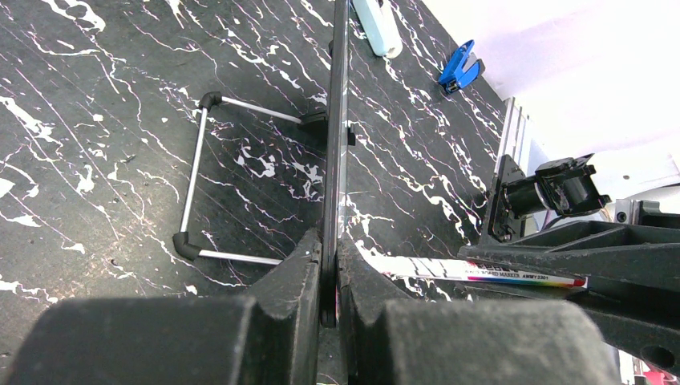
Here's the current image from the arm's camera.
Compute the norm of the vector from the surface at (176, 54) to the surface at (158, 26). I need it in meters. 0.030 meters
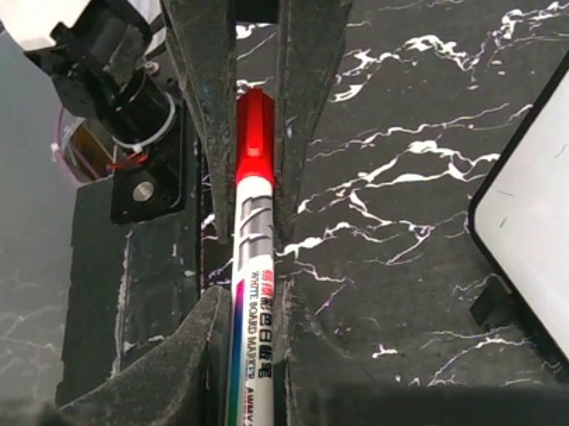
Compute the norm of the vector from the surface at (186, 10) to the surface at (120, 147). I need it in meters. 0.433 meters
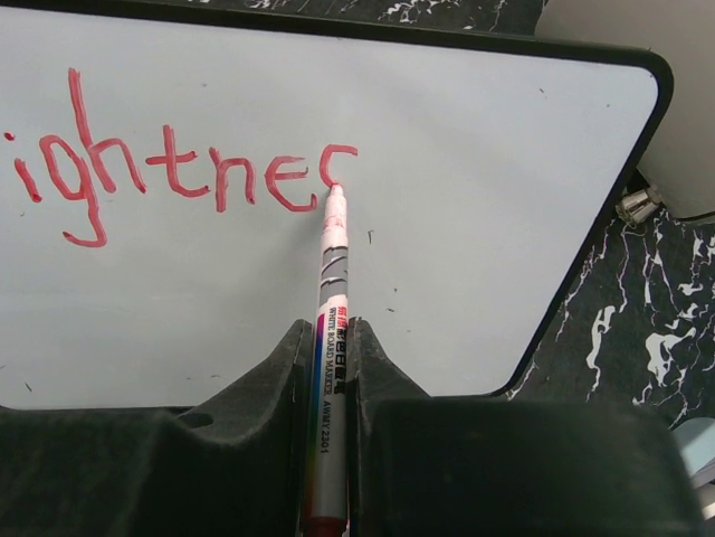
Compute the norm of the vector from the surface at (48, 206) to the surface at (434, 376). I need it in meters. 0.208 meters
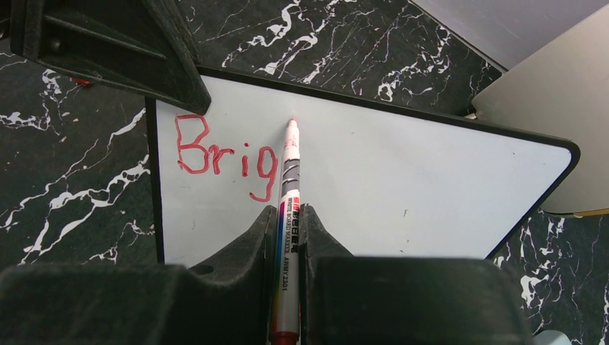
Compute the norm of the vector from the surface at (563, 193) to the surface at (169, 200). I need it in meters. 0.390 meters
